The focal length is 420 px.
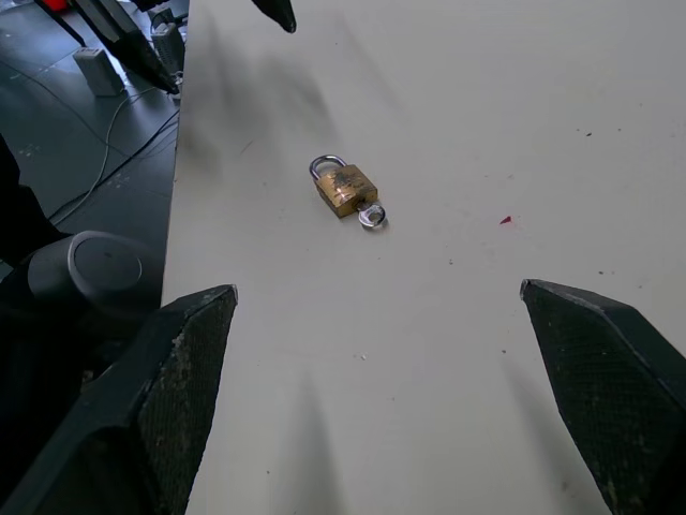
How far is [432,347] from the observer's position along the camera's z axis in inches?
5.96

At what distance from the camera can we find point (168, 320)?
0.075 metres

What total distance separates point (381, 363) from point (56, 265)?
279 millimetres

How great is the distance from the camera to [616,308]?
7.4 centimetres

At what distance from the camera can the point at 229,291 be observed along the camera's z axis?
0.097 metres

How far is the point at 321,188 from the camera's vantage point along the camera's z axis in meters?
0.189

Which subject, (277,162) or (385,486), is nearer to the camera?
(385,486)

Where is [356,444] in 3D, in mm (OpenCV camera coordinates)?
(6, 60, 134)

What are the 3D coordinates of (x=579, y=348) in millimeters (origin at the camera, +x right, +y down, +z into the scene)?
(46, 17, 78)

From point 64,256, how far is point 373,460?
0.292 metres

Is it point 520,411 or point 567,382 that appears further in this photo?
point 520,411

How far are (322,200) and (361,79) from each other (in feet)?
0.335

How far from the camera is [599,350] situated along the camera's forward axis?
72 millimetres

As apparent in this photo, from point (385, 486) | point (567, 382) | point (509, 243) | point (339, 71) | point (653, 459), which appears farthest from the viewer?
point (339, 71)

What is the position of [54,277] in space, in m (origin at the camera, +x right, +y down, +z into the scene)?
(-0.210, 0.014, 0.304)

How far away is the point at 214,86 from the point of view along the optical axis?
0.865 ft

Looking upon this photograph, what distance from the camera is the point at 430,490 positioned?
12.3 centimetres

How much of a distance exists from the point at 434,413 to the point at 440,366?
1.7 cm

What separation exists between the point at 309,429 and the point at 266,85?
0.679 ft

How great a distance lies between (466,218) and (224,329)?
126 millimetres

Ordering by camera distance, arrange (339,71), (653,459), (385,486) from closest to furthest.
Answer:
(653,459), (385,486), (339,71)

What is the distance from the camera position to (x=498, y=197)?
0.186 m
